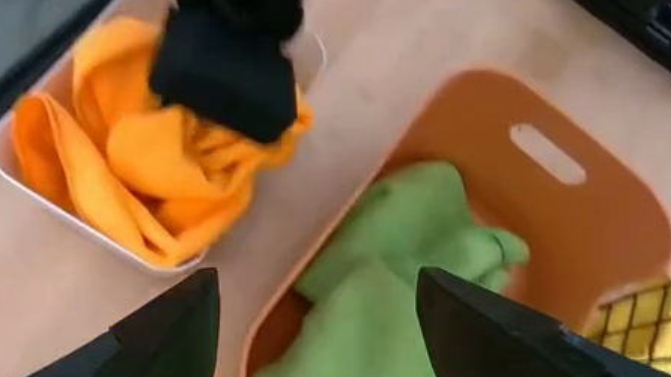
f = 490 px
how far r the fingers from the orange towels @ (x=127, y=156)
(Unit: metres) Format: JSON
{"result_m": 0.194}

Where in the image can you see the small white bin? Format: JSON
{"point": [45, 194]}

